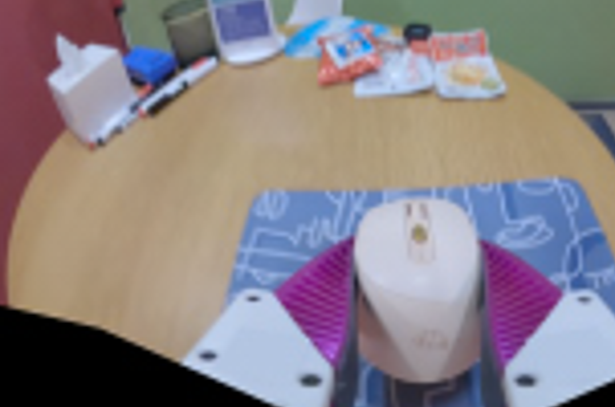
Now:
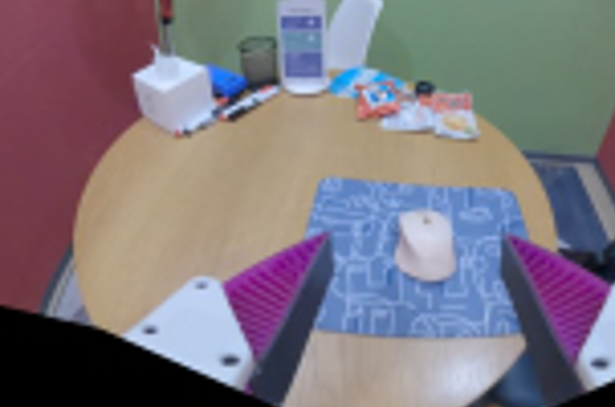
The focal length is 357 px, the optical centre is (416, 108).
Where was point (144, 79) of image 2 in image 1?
[54, 81]
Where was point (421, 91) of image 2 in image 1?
[413, 36]
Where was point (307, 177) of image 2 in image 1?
[236, 192]
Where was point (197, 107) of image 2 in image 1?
[113, 105]
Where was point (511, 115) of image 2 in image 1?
[527, 63]
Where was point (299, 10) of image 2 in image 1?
out of view
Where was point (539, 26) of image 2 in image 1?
out of view
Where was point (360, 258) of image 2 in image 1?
hidden
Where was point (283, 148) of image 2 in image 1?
[208, 147]
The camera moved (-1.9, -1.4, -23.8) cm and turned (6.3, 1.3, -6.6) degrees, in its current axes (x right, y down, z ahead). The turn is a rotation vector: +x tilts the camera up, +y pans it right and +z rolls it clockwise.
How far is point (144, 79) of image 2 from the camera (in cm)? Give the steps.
In image 1: (54, 81)
Lens distortion: too large to triangulate
Depth by eye ≈ 53.4 cm
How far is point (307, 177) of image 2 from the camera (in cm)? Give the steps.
In image 1: (236, 192)
Lens distortion: too large to triangulate
Depth by eye ≈ 52.6 cm
